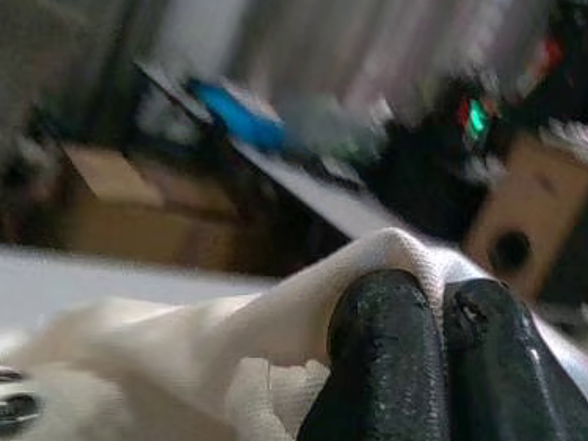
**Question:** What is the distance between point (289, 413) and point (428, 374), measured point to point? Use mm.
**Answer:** 33

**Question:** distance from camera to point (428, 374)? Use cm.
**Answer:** 6.7

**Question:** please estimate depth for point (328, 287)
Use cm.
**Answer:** 9.6

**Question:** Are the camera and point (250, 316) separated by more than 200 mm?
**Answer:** No

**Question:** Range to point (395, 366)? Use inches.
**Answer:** 2.6

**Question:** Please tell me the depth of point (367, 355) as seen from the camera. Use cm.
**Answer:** 7.0

